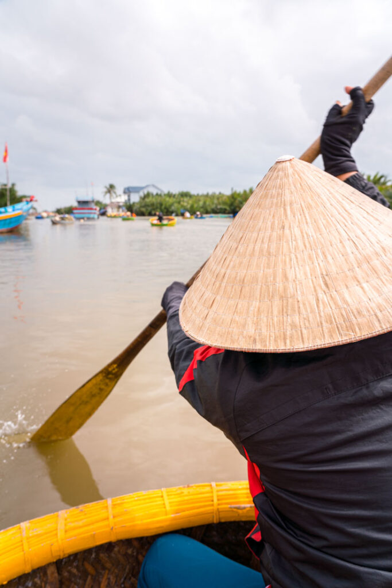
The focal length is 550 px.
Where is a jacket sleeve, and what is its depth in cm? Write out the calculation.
Location: (201, 370)
Edges: (165, 293), (242, 454)
Size in the image = √((242 - 165)² + (454 - 293)²) = 178 px
Real size ≈ 31.8 cm
Depth = focal length · real size / size in the image = 550 · 31.8 / 178 = 98.3 cm
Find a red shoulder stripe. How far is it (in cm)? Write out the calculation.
Location: (197, 358)
Edges: (178, 389), (211, 347)
Size in the image = √((211 - 178)² + (389 - 347)²) = 53 px
Real size ≈ 9.8 cm
Depth = focal length · real size / size in the image = 550 · 9.8 / 53 = 101.7 cm
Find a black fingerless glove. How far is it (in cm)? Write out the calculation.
Location: (343, 134)
Edges: (330, 173), (358, 86)
Size in the image = √((358 - 330)² + (173 - 86)²) = 91 px
Real size ≈ 23.0 cm
Depth = focal length · real size / size in the image = 550 · 23.0 / 91 = 139.0 cm
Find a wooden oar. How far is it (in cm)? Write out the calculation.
Location: (96, 387)
Edges: (40, 441), (202, 265)
Size in the image = √((202 - 40)² + (441 - 265)²) = 239 px
Real size ≈ 86.8 cm
Depth = focal length · real size / size in the image = 550 · 86.8 / 239 = 199.7 cm
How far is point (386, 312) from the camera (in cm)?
86.0
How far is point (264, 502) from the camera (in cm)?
96.3
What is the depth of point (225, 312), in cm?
94.0
